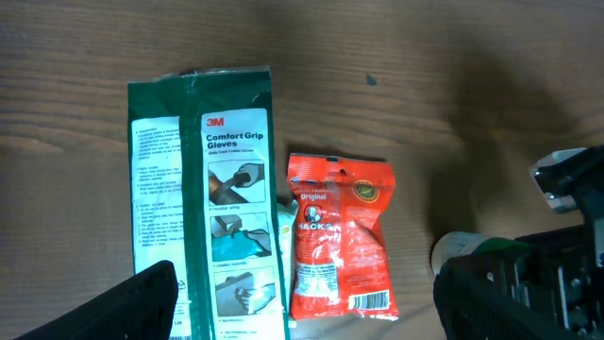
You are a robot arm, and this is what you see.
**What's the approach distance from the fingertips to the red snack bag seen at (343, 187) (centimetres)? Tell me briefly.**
Roughly 19.4 cm.

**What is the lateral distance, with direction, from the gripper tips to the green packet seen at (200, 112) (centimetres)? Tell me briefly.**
9.6 cm to the left.

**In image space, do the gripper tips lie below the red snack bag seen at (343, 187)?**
Yes.

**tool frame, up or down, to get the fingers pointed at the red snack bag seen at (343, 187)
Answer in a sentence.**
In the gripper's frame, pointing straight at the red snack bag seen at (343, 187) requires the gripper to move down.

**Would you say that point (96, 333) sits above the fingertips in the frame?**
No.

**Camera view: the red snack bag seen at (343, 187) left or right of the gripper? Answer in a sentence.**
For the red snack bag seen at (343, 187), it's right.

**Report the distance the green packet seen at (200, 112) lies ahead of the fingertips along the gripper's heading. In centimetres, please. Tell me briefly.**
Looks like 20.6 cm.

